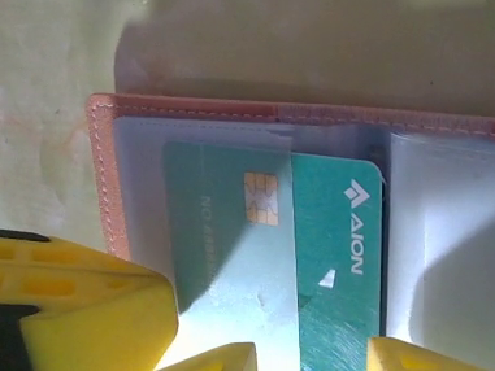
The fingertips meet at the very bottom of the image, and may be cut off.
how far do I still have to push forward to be even with the teal card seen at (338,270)
~1.7 cm

Determine the lateral and vertical displacement of the end effector required to align it with the teal card in the gripper's frame.
right 0.6 cm and up 0.9 cm

